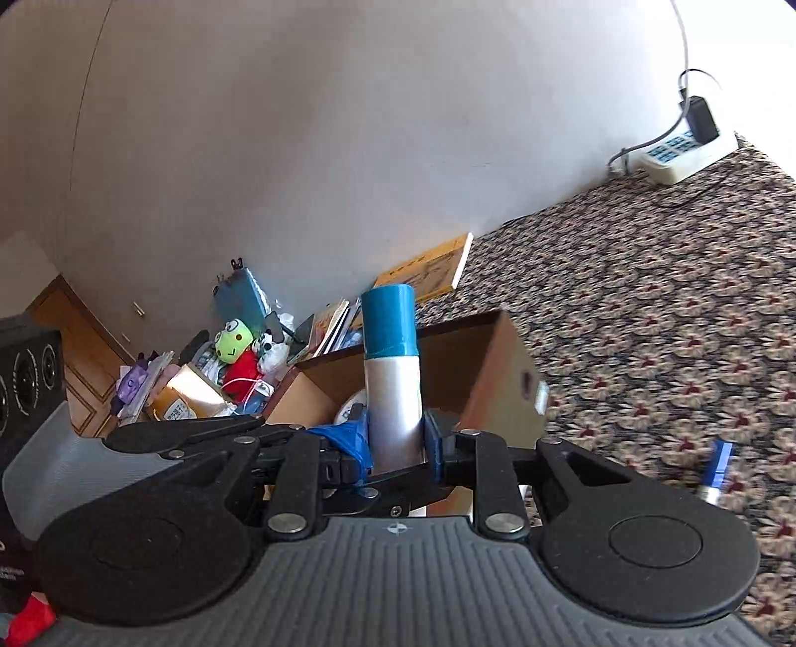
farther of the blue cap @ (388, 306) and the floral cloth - the floral cloth
